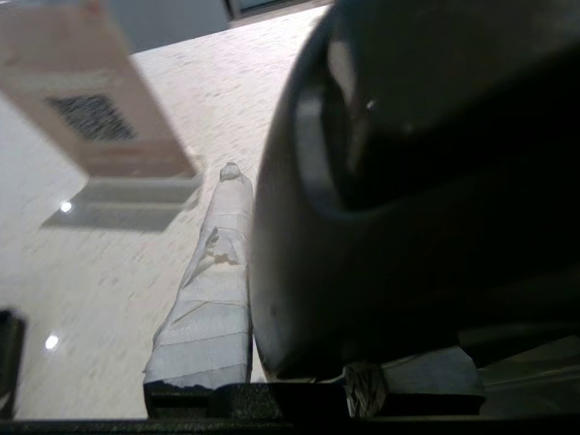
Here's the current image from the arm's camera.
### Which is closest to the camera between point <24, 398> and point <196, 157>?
Point <24, 398>

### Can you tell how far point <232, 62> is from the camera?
35.4 cm

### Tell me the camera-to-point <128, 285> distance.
26.2 cm

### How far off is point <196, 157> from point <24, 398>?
20.6 cm

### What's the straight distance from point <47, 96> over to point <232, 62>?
17.6 cm

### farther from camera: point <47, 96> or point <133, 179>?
Point <133, 179>

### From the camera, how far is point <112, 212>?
29.4 cm

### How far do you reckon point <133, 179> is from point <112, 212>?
3.2 cm

